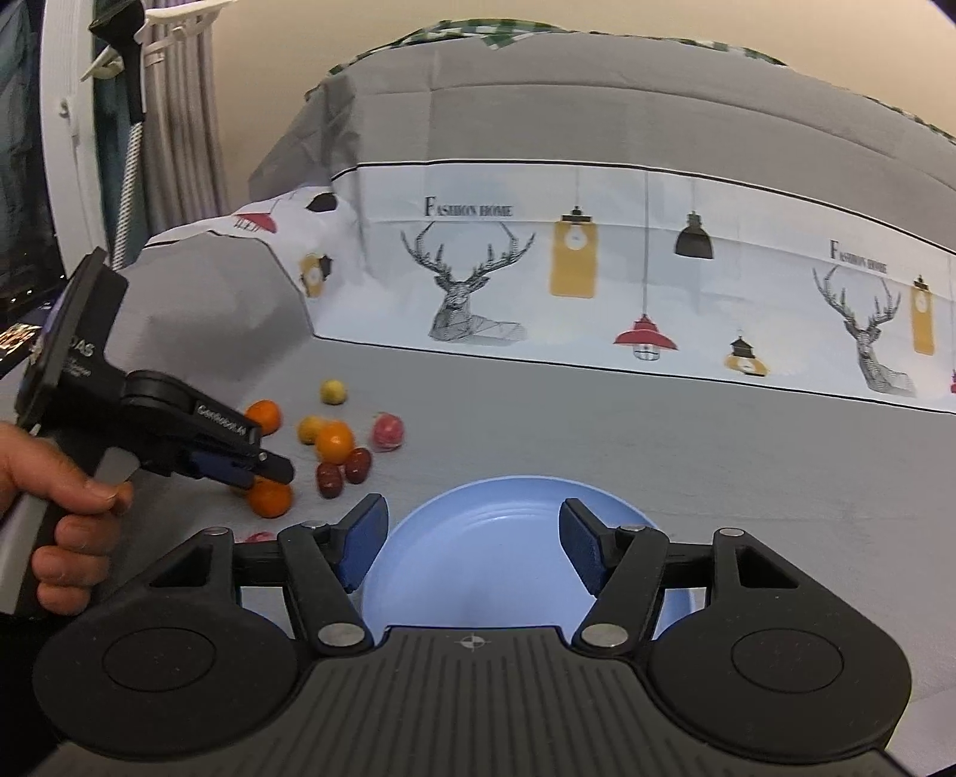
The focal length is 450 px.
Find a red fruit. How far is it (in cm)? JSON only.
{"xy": [389, 430], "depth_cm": 38.2}
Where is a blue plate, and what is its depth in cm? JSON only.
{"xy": [479, 557], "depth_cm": 29.0}
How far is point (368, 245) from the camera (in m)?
0.635
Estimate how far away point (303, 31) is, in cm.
66.1
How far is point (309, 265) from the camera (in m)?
0.538
